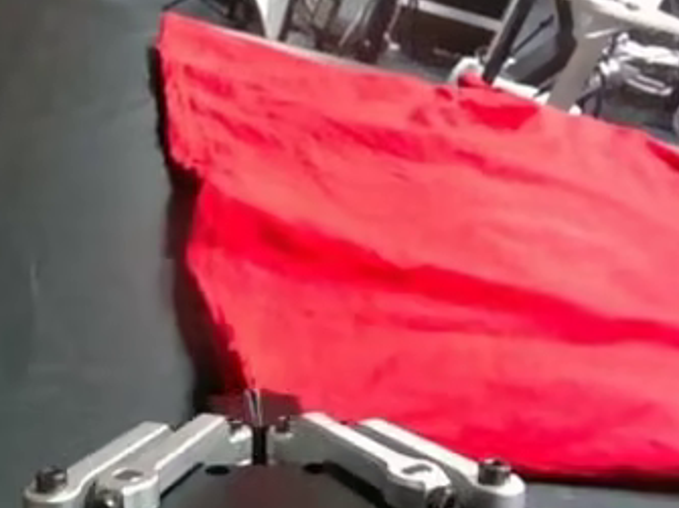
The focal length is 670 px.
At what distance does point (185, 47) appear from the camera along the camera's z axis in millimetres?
482

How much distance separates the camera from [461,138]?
51.4 cm

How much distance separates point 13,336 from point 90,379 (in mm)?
31

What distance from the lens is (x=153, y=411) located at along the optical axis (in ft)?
0.700

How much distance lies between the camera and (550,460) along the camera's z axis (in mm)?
266

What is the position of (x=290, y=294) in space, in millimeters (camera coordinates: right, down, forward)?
(-22, 18, 293)

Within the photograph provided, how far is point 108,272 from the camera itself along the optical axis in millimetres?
260

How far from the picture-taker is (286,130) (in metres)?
0.426

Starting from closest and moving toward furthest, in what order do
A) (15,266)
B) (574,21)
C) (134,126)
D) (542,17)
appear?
(15,266), (134,126), (574,21), (542,17)

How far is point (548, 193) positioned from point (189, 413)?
1.154 ft

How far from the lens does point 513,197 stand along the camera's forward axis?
46.8 centimetres

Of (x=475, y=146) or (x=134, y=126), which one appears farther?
(x=475, y=146)

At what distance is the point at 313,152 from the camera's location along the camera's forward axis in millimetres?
414

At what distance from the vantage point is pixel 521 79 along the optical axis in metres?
3.097

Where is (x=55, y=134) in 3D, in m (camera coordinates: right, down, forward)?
(-0.150, -0.063, 0.333)

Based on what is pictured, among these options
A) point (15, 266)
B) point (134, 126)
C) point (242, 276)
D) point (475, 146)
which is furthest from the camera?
point (475, 146)

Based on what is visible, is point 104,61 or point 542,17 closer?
point 104,61

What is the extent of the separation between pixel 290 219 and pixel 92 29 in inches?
10.28

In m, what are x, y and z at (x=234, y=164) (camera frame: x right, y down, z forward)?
(-0.059, -0.050, 0.367)

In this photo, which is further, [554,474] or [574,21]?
[574,21]

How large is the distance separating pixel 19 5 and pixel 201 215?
11.18 inches

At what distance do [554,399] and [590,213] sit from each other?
22.9 cm

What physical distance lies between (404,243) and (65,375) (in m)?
0.198
